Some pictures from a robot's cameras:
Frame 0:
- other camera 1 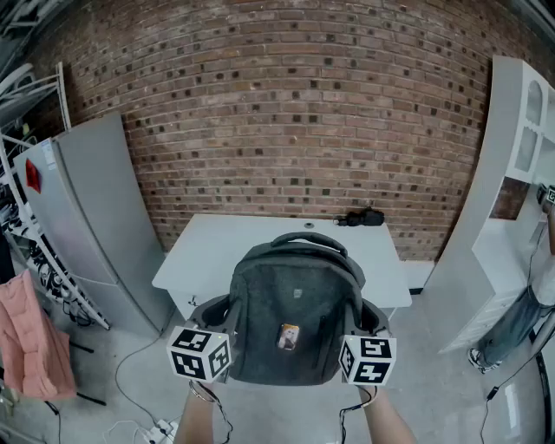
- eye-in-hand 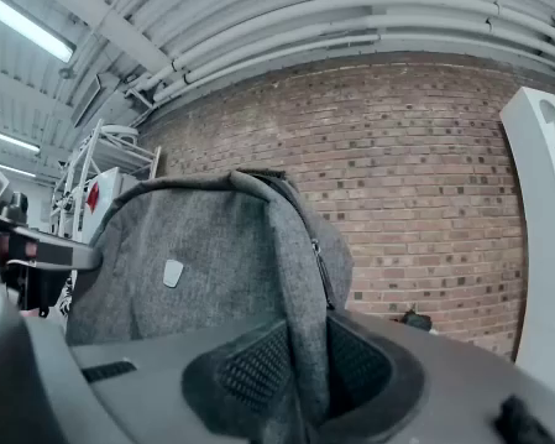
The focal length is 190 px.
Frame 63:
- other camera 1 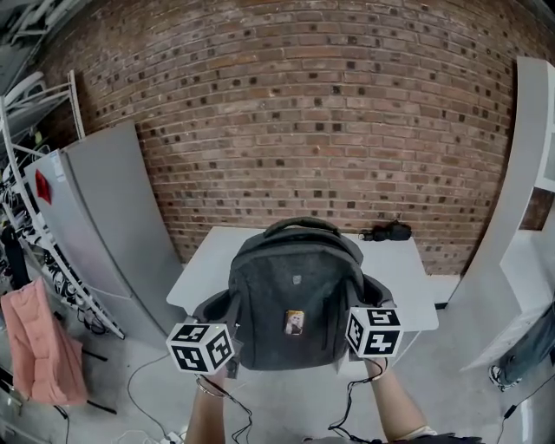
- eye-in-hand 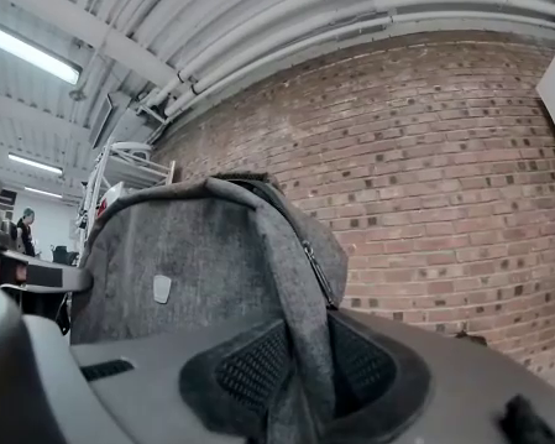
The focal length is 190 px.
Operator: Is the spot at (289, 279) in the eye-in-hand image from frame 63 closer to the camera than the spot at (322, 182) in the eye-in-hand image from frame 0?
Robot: yes
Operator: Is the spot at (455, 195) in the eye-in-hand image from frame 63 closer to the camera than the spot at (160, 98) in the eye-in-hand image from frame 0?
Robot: yes
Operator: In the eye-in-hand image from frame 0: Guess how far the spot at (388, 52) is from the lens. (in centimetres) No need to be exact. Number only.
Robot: 92
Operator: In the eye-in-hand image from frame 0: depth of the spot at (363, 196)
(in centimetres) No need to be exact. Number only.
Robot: 90
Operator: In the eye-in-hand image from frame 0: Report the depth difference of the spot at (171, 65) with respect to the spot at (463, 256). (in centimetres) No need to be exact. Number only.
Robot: 56
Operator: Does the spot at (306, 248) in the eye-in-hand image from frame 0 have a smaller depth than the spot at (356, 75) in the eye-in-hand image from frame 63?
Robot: yes
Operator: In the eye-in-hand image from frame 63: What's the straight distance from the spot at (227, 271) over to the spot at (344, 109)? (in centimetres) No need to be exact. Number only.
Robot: 108
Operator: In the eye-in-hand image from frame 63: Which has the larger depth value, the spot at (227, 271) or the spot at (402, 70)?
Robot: spot at (402, 70)
